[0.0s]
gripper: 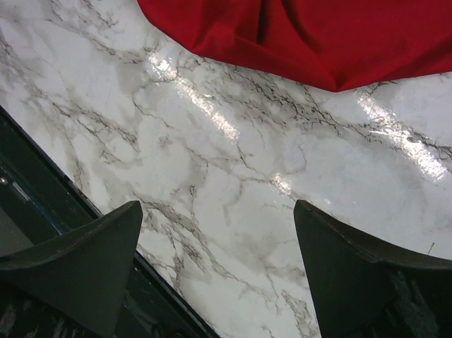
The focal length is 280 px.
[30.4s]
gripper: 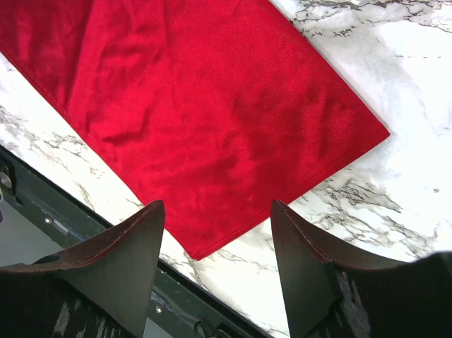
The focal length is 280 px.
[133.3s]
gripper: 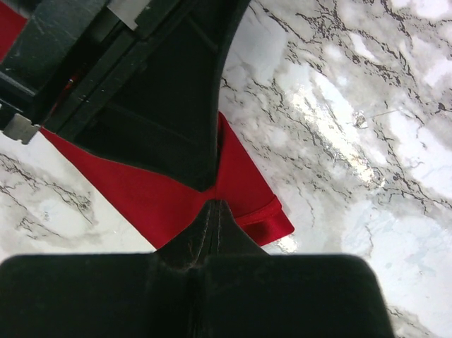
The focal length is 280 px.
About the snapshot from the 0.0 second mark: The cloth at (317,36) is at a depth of 0.221 meters.
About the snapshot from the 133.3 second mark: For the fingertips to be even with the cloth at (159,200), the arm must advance 0.015 meters.
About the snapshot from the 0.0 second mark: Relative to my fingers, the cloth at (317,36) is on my right.
